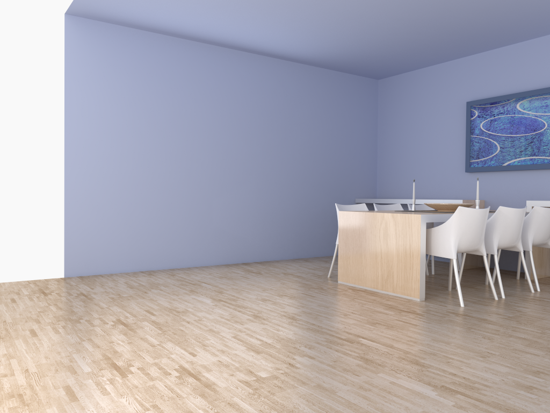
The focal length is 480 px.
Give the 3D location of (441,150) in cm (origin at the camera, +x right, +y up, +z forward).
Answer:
(227, 77, 651)

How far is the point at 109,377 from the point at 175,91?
3.98m

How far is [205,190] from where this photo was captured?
5.80 meters

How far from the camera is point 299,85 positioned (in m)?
6.58

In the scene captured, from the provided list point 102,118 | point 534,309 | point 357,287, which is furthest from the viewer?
point 102,118

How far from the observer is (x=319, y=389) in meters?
2.11

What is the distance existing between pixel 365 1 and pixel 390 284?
2633 millimetres

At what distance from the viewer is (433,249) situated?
4.02 meters

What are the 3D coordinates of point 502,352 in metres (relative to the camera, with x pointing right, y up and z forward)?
(1.26, -0.81, 2.65)

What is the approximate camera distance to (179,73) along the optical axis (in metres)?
5.57

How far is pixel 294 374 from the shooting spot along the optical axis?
2.29 m

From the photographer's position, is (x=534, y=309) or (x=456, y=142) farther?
(x=456, y=142)

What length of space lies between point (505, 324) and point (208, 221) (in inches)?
140

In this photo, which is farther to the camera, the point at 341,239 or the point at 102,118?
the point at 102,118

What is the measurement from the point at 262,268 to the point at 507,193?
3.09 m

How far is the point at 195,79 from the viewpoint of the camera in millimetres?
5694

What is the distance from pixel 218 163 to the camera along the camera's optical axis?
19.3ft

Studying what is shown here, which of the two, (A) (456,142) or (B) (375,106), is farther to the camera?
(B) (375,106)

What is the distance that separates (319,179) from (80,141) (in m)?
3.26

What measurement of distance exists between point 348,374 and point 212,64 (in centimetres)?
448

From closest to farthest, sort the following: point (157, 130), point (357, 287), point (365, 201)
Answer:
point (357, 287) < point (157, 130) < point (365, 201)

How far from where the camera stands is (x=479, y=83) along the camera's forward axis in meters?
6.03

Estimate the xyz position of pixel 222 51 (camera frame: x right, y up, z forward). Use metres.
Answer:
(-0.65, 1.91, 5.89)
